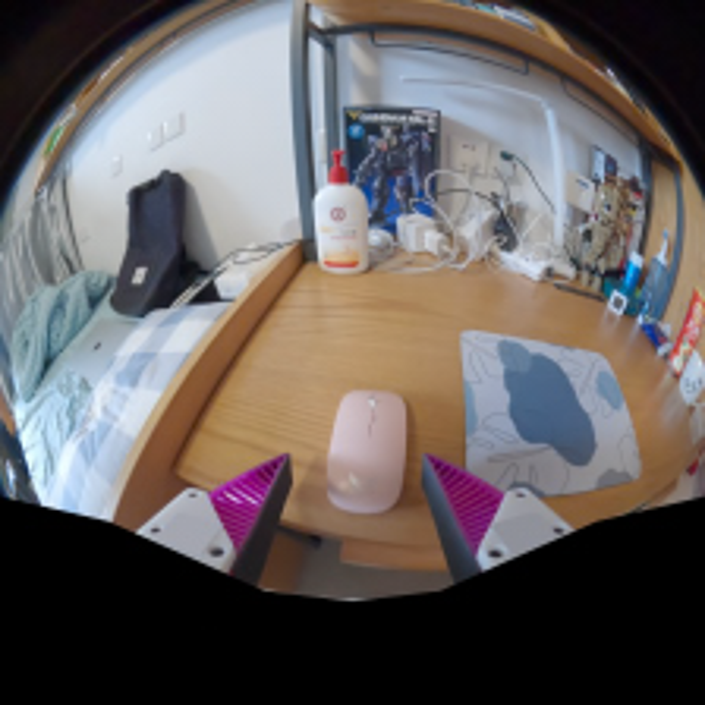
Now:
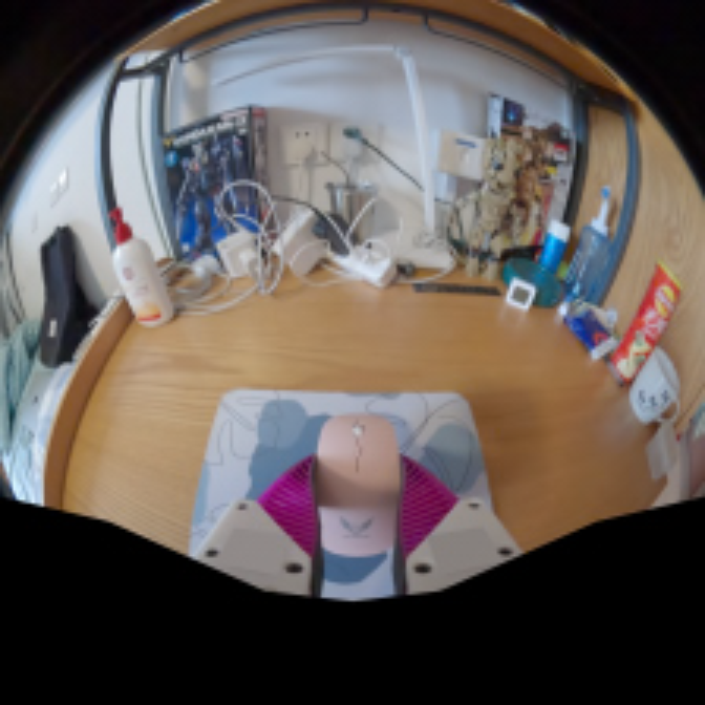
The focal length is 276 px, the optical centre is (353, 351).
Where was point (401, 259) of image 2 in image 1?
[549, 263]
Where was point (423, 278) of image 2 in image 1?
[558, 280]
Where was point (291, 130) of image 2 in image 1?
[459, 141]
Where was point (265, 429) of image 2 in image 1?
[506, 359]
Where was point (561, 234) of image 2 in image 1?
[638, 262]
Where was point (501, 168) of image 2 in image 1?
[610, 208]
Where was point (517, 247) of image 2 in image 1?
[611, 268]
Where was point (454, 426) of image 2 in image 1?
[605, 372]
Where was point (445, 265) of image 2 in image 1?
[570, 274]
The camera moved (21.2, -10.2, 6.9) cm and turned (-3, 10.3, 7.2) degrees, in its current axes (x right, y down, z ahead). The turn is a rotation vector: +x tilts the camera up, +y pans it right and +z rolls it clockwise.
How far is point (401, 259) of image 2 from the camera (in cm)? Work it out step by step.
In image 1: (549, 263)
Lens distortion: too large to triangulate
Depth ≈ 44.4 cm
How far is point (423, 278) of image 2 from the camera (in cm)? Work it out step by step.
In image 1: (558, 280)
Lens distortion: too large to triangulate
Depth ≈ 44.0 cm
